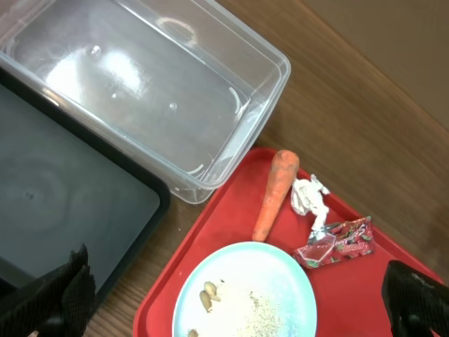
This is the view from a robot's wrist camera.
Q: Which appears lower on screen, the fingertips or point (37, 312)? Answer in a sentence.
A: Point (37, 312) is lower in the shot.
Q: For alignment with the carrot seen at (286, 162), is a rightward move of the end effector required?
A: yes
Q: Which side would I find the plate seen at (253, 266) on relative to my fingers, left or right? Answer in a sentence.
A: Horizontally, the plate seen at (253, 266) is offset from the gripper to the right.
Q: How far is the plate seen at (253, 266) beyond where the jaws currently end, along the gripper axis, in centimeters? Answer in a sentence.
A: Measured along the approach axis, the fingertips are short of the plate seen at (253, 266) by 22.3 cm.
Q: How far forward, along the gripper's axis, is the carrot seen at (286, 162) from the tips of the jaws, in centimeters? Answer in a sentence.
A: Looking down the gripper's axis, the fingertips are behind the carrot seen at (286, 162) by 28.7 cm.
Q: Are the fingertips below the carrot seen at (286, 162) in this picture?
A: Yes.
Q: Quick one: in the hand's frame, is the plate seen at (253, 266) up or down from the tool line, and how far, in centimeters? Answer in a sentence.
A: The gripper's vertical error to the plate seen at (253, 266), expressed in its own frame, is 20.9 cm down.
